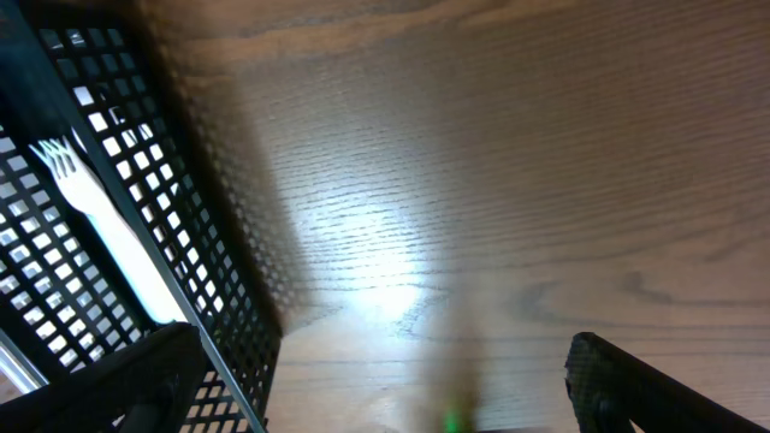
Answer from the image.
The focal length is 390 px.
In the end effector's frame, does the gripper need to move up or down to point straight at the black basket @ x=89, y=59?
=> Up
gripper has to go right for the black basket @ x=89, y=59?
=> No
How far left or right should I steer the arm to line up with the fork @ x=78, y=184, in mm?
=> 201 mm left
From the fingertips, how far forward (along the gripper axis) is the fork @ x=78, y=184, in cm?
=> 16.8 cm
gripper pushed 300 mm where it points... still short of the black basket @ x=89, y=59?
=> No
